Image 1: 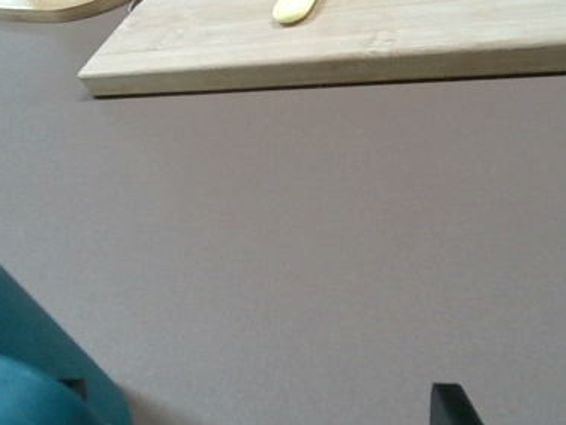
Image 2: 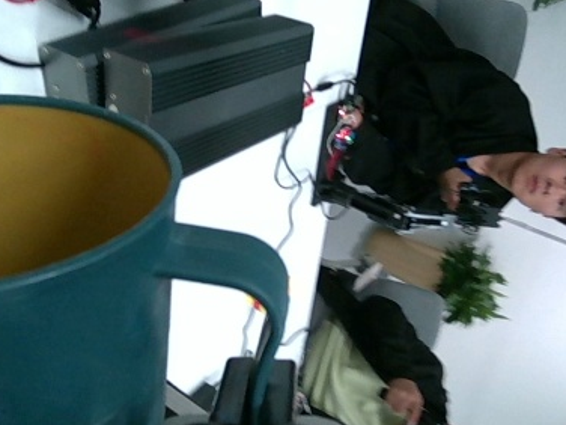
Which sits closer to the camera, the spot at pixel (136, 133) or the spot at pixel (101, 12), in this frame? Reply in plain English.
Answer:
Of the spot at pixel (101, 12) and the spot at pixel (136, 133), the one nearer the lens is the spot at pixel (136, 133).
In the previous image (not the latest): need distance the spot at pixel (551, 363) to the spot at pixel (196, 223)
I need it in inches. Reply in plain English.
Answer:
Measured point to point, the spot at pixel (551, 363) and the spot at pixel (196, 223) are 5.8 in apart.
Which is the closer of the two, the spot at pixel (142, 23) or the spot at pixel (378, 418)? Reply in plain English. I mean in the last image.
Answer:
Comparing the spot at pixel (142, 23) with the spot at pixel (378, 418), the nearer to the camera is the spot at pixel (142, 23).
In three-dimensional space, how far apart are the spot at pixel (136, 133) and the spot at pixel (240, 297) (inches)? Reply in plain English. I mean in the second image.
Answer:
The estimated distance from the spot at pixel (240, 297) to the spot at pixel (136, 133) is 34.4 in.
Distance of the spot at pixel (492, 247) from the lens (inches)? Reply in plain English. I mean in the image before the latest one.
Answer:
Measured from the camera, the spot at pixel (492, 247) is 7.9 in away.
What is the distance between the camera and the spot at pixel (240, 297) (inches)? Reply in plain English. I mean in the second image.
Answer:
The scene depth at the spot at pixel (240, 297) is 39.2 in.
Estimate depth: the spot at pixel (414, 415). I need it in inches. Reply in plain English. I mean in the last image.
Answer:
Along the camera's viewing axis, the spot at pixel (414, 415) is 66.0 in out.
